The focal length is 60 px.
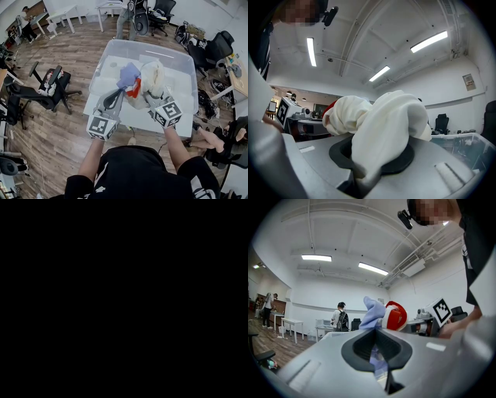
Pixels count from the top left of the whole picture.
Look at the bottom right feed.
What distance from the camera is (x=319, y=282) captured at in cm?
223.9

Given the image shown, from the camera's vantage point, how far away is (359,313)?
2788mm

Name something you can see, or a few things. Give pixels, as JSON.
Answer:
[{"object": "pale blue cloth", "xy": [374, 313]}]

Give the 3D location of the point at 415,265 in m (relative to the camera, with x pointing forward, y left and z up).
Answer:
(1.692, -1.559, 1.198)

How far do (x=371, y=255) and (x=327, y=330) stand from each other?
301.8 centimetres

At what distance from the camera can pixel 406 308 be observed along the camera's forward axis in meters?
2.58

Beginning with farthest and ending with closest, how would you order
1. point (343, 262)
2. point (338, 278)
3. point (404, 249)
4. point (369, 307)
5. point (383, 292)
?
point (383, 292)
point (338, 278)
point (343, 262)
point (404, 249)
point (369, 307)

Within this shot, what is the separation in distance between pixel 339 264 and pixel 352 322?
8.528 feet

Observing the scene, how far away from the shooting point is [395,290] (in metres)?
3.38

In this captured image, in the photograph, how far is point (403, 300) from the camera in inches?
107.97

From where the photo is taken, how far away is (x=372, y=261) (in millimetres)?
2254

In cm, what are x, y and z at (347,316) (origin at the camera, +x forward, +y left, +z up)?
(143.7, 67.2, -47.8)

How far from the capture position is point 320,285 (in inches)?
88.13

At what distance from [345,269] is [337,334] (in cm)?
284.7

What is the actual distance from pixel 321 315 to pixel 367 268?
2.77m

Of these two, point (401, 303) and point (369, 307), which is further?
point (401, 303)

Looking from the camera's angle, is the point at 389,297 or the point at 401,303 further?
the point at 389,297

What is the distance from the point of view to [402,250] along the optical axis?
1709 millimetres
